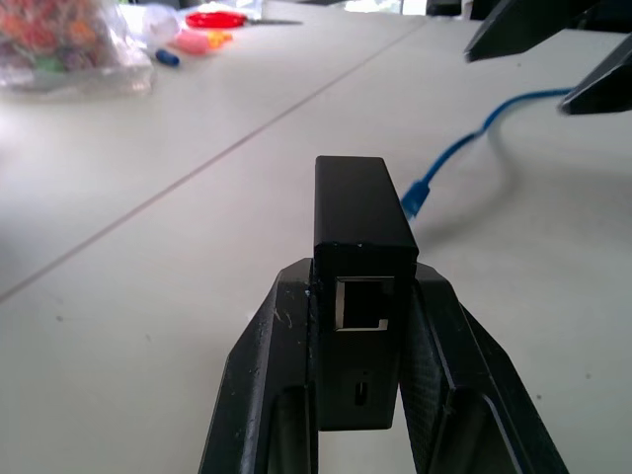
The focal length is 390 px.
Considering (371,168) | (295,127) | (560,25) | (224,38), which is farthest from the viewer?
(224,38)

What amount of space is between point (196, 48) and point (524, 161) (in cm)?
33.6

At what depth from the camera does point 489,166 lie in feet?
0.738

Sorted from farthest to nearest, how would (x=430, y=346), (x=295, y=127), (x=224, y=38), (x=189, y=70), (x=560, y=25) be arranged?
(x=224, y=38) > (x=189, y=70) > (x=295, y=127) > (x=560, y=25) > (x=430, y=346)

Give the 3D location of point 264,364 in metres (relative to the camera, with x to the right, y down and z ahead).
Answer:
(-0.008, 0.020, 0.062)

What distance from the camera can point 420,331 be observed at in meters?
0.070

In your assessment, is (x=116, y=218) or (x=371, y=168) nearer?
(x=371, y=168)

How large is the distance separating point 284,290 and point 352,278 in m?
0.015

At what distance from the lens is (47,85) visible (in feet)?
0.978

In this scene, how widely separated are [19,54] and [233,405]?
351 millimetres

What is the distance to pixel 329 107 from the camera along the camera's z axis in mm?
292

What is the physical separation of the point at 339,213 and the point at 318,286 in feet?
0.048

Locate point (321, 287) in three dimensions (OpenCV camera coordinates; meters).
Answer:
(0.001, 0.009, 0.072)

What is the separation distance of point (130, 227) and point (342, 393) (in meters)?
0.144

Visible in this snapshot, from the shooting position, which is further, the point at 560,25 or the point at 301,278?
the point at 560,25

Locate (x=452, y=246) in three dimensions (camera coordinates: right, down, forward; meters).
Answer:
(0.061, 0.004, 0.173)

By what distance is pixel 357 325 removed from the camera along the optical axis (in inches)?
3.00

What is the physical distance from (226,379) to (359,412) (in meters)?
0.037

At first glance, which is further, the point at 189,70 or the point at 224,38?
the point at 224,38

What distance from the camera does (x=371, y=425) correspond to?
0.285ft

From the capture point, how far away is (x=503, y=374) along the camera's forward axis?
6.2 centimetres

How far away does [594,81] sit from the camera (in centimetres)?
12.5

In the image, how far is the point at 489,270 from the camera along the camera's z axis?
0.162 meters
